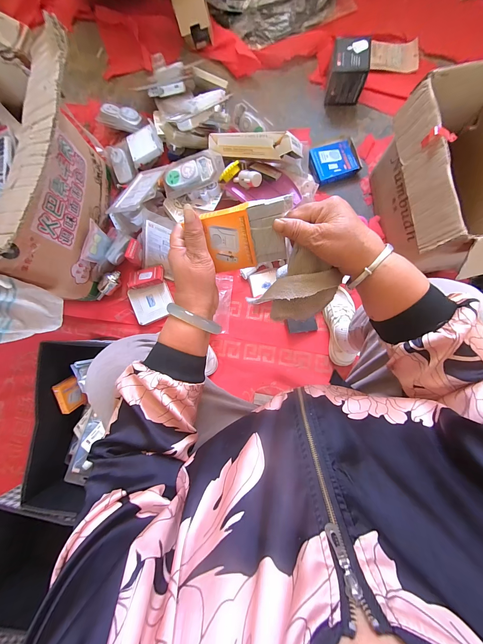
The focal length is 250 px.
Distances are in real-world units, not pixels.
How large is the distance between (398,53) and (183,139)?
830mm

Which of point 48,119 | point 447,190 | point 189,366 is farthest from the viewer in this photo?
point 447,190

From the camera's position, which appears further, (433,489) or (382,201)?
(382,201)

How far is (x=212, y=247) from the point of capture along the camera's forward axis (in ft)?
1.02

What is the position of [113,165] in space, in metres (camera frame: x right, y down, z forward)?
(-0.429, -0.524, 0.836)

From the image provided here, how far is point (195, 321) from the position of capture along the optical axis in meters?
0.30

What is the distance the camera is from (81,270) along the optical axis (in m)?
0.73

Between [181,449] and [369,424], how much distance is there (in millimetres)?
208

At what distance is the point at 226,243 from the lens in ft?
1.00

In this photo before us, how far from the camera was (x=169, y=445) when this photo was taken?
0.918 ft

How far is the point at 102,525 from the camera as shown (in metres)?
0.20

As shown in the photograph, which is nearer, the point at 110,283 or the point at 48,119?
the point at 48,119

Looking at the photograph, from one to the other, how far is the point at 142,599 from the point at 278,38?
143.2 cm

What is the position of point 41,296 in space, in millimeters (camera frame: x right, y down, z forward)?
(-467, -59, 583)

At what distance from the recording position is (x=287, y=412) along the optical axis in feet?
0.96

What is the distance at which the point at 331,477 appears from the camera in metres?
0.21

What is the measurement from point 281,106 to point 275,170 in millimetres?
303

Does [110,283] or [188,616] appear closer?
[188,616]

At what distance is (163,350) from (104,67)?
48.98 inches

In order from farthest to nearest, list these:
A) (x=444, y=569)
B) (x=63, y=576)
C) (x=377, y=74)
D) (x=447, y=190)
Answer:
(x=377, y=74)
(x=447, y=190)
(x=63, y=576)
(x=444, y=569)

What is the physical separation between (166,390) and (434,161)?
0.69 meters

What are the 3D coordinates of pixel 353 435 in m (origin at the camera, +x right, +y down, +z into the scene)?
(0.103, 0.104, 0.229)

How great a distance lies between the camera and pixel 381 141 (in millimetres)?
837
